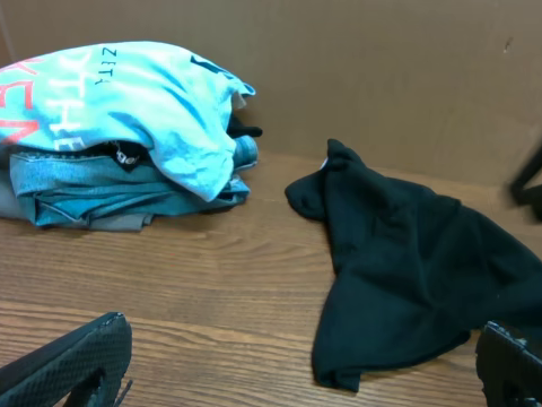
Q: Could you figure out which of the spot at (510, 145) and the spot at (349, 245) is farther away?
A: the spot at (510, 145)
Q: How much is the distance from the spot at (407, 127) to the spot at (46, 296)?
A: about 51.0 centimetres
Q: Would the spot at (46, 296) be more than 53 centimetres from the camera in this shot?
A: no
Q: Tell me the distance between the camera and the spot at (454, 60).
A: about 50.7 centimetres
Q: Compute the depth of the spot at (304, 294) in camera coordinates.
A: about 33.9 centimetres
Q: I need to know if the spot at (52, 135) is closer than 20 centimetres to the camera.
A: no
Q: Can you tell how far the spot at (407, 127) is from the camera?
A: about 56.6 centimetres
